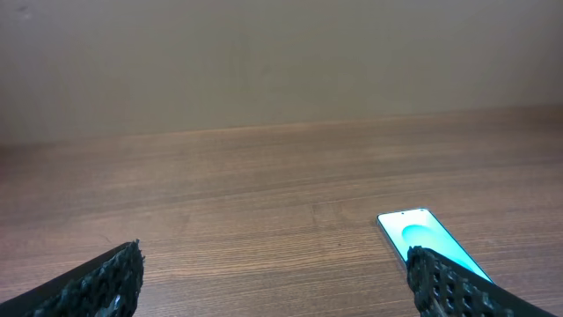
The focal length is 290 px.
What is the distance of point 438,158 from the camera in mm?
476

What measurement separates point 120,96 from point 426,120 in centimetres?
63.7

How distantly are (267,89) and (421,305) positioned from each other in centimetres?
53.6

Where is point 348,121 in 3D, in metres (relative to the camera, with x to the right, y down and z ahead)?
(0.145, -0.081, 0.620)

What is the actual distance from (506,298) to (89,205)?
0.467 m

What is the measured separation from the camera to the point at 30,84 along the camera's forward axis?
1.752 ft

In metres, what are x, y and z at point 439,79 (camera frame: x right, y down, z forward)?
(0.341, -0.173, 0.615)

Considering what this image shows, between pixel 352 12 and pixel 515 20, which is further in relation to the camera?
pixel 515 20

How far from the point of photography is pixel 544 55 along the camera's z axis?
61.1 centimetres

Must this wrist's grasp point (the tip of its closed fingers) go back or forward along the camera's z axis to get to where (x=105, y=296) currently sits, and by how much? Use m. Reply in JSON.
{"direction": "back", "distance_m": 0.020}

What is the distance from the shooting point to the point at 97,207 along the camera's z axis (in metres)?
0.394

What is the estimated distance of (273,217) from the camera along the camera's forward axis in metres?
0.364

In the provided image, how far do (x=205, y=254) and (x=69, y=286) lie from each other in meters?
0.267

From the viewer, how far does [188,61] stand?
544mm

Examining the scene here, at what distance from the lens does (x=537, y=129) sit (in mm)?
558

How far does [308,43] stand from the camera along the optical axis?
550 mm

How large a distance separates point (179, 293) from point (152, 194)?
18.6cm

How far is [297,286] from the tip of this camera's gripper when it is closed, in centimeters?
20.3

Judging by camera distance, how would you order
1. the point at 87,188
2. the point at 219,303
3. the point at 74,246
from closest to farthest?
the point at 219,303 < the point at 74,246 < the point at 87,188

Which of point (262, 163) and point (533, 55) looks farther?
point (533, 55)

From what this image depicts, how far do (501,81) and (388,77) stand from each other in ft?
0.884

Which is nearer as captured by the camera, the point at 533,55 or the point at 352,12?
the point at 352,12

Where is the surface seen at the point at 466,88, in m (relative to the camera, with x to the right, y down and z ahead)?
(0.412, -0.158, 0.631)

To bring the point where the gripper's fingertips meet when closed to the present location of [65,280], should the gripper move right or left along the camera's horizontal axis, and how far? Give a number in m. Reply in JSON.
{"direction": "left", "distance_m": 0.049}

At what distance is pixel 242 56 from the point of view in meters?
0.550

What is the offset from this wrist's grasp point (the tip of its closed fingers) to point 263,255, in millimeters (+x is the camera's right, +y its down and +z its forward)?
(-19, 72, 216)

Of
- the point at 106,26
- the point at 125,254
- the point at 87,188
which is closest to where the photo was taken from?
the point at 125,254
